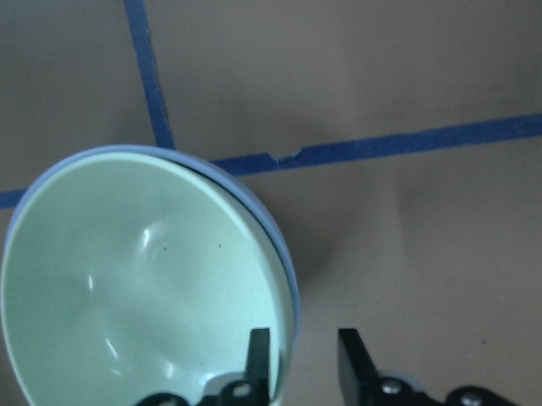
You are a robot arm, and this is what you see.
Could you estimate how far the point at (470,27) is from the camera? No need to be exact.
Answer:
roughly 175mm
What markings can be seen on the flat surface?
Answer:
Strips of blue tape form lines across the surface.
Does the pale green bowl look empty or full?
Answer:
It looks empty
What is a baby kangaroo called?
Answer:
A joey
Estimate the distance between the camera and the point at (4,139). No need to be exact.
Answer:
roughly 231mm
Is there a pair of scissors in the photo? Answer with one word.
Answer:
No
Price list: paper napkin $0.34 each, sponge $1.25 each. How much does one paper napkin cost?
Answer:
$0.34
